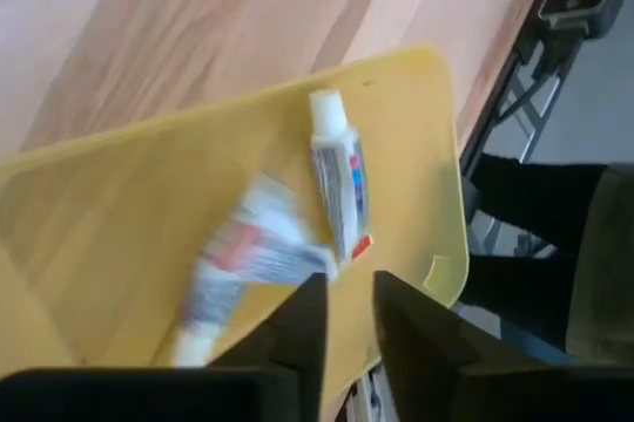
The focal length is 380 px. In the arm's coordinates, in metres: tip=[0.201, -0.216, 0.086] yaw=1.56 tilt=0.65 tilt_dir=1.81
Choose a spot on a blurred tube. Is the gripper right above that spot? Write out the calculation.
Blurred tube: pixel (234, 264)
Where the gripper would land: (220, 221)
Gap right in the picture ≈ 0.001 m
Gap up in the picture ≈ -0.019 m
Picture right, in the arm's axes = (cos(yaw), sin(yaw)) = (cos(1.56), sin(1.56)) = (0.011, 1.000)
Picture up, in the arm's axes = (-sin(yaw), cos(yaw)) = (-1.000, 0.011)
Move = gap right · picture right + gap up · picture up = 0.001 · (0.011, 1.000) + (-0.019) · (-1.000, 0.011) = (0.019, 0.001) m
Goal = tip + move = (0.201, -0.216) + (0.019, 0.001) = (0.220, -0.215) m
Length of the move = √(0.019² + 0.001²) = 0.019 m
Lined up (within 0.02 m)? 0.019 < 0.02, so yes
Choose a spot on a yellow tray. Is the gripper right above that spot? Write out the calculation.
Yellow tray: pixel (411, 106)
Where the gripper would land: (220, 221)
Gap right in the picture ≈ 0.131 m
Gap up in the picture ≈ 0.061 m
Picture right, in the arm's axes = (cos(yaw), sin(yaw)) = (cos(1.56), sin(1.56)) = (0.011, 1.000)
Picture up, in the arm's axes = (-sin(yaw), cos(yaw)) = (-1.000, 0.011)
Move = gap right · picture right + gap up · picture up = 0.131 · (0.011, 1.000) + 0.061 · (-1.000, 0.011) = (-0.060, 0.132) m
Goal = tip + move = (0.201, -0.216) + (-0.060, 0.132) = (0.141, -0.084) m
Length of the move = √((-0.060)² + 0.132²) = 0.145 m
Lined up (within 0.02 m)? 0.145 ≥ 0.02, so no
